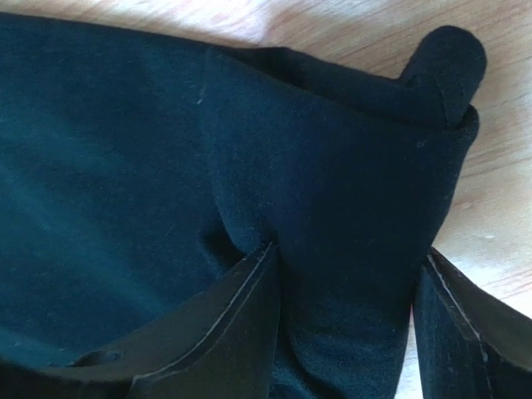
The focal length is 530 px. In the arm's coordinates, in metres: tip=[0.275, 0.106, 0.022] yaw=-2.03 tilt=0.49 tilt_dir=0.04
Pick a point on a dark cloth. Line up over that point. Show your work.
Dark cloth: pixel (69, 159)
Spot straight below the gripper: (343, 256)
Gap right in the picture ≈ -0.088 m
Gap up in the picture ≈ 0.021 m
Picture right, in the arm's axes = (cos(yaw), sin(yaw)) = (cos(-2.03), sin(-2.03)) = (-0.443, -0.896)
Picture up, in the arm's axes = (-sin(yaw), cos(yaw)) = (0.896, -0.443)
Move = gap right × picture right + gap up × picture up = -0.088 × (-0.443, -0.896) + 0.021 × (0.896, -0.443) = (0.058, 0.070) m
Target = tip + move = (0.275, 0.106) + (0.058, 0.070) = (0.333, 0.176) m
Length of the move = √(0.058² + 0.070²) = 0.091 m
Lined up before the move (within 0.02 m)? 0.091 ≥ 0.02, so no
